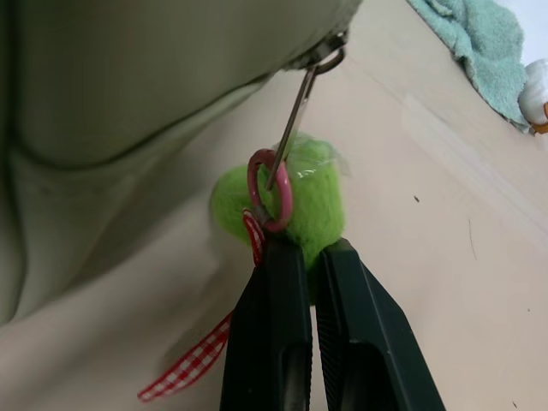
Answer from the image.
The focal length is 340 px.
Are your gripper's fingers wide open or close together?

Your gripper's fingers are close together.

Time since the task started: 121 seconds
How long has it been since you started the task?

It has been 121 seconds since I started the task.

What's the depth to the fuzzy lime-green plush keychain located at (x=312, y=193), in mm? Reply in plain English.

The distance between the camera and the fuzzy lime-green plush keychain located at (x=312, y=193) comes out to 79mm.

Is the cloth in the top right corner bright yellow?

No, it's pale teal.

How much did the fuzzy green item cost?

Can't tell from the photo.

